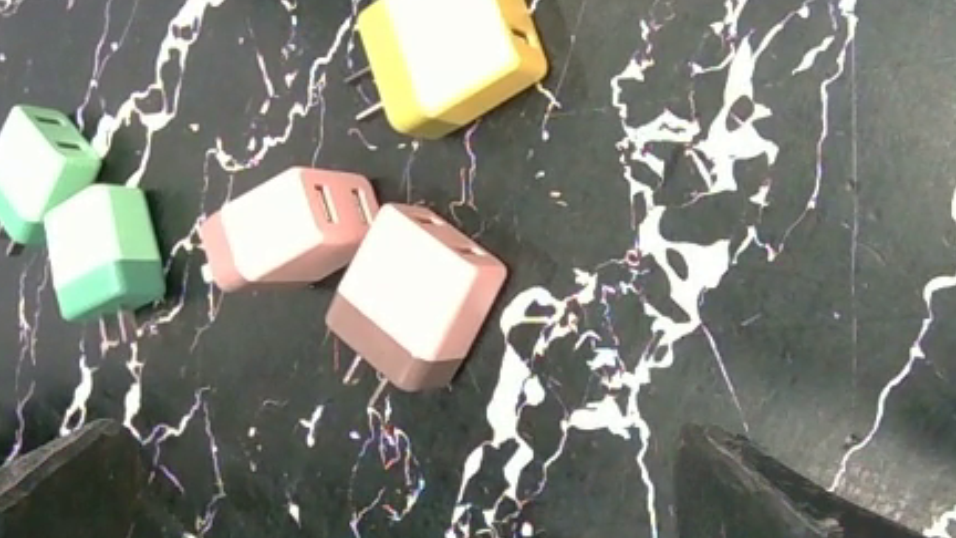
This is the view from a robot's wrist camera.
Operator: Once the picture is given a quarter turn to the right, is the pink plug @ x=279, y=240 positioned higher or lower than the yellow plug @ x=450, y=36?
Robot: Higher
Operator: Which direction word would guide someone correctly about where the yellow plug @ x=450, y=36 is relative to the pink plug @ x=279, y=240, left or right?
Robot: Right
